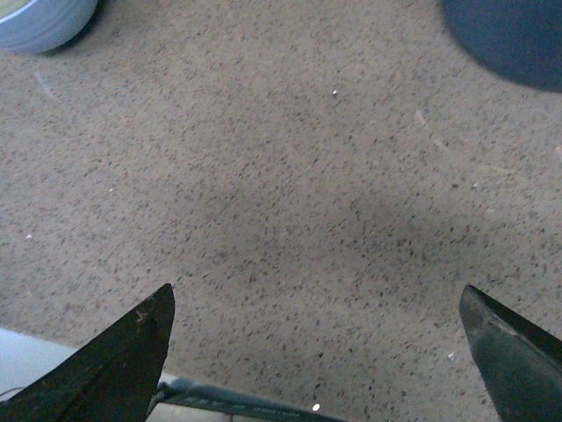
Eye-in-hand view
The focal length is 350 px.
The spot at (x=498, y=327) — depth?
around 8.3 centimetres

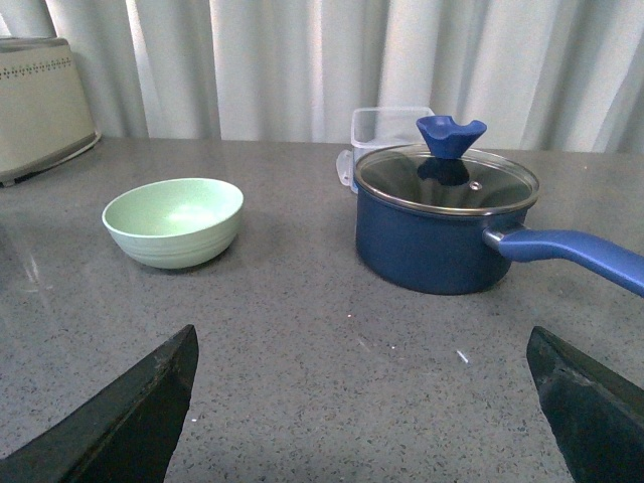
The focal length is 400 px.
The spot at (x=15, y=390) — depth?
around 27.4 centimetres

